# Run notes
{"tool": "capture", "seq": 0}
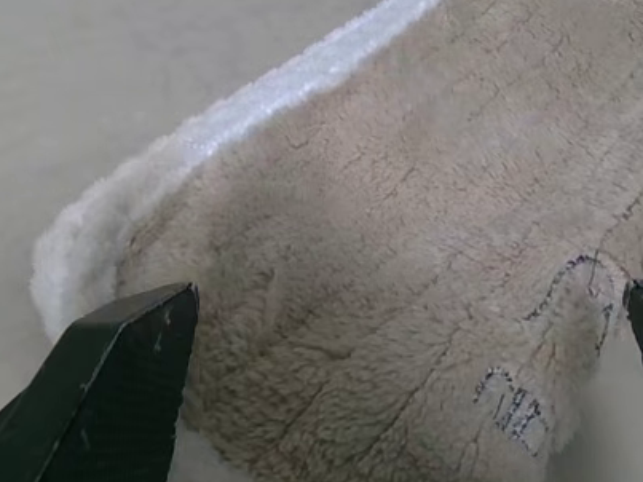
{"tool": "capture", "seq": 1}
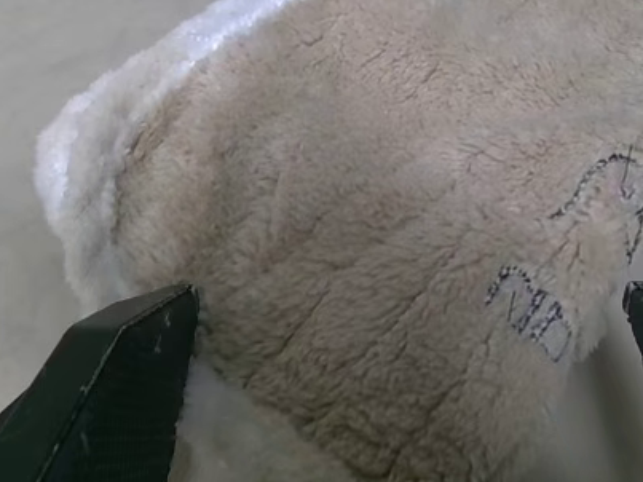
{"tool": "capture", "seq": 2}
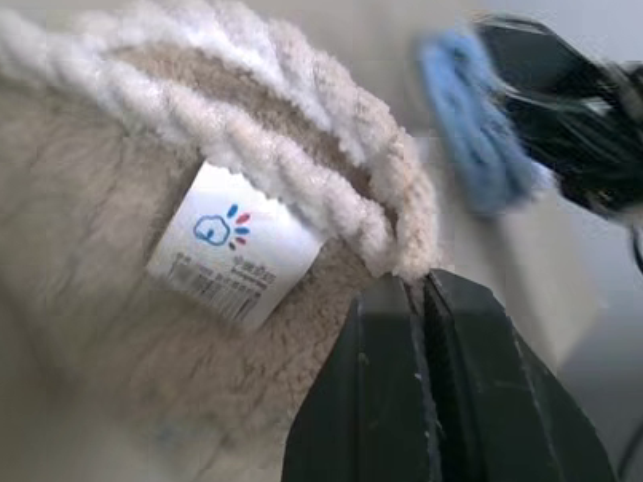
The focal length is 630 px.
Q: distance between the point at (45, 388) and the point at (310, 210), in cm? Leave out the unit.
7.5
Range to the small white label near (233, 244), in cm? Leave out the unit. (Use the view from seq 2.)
12.0
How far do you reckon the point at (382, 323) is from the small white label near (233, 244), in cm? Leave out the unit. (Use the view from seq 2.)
4.9
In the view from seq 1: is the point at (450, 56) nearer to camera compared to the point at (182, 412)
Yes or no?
No.
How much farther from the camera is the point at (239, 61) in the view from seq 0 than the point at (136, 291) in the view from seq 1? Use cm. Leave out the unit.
6.6
